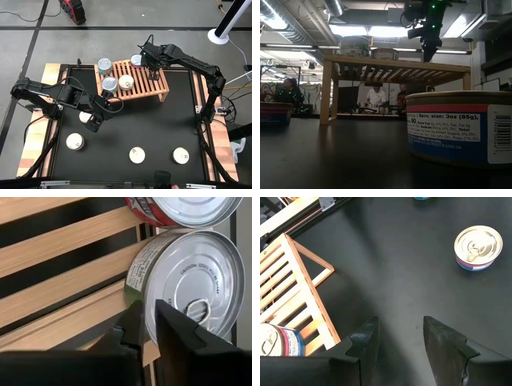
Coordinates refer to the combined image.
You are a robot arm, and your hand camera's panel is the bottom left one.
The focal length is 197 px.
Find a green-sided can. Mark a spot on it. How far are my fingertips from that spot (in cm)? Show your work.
Where the fingertips would meet: pixel (145, 310), depth ≈ 10.9 cm
Green-sided can: pixel (194, 286), depth ≈ 13.1 cm
Ahead = object depth - fingertip depth = 13.1 - 10.9 = 2.2 cm
Right of the fingertips ≈ 3.5 cm
Down from the fingertips ≈ -1.2 cm
Total distance = √(ahead² + right² + down²) = √(2.2² + 3.5² + (-1.2)²) = 4.3 cm
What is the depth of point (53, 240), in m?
0.118
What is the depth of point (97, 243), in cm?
13.5
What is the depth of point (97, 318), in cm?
13.7
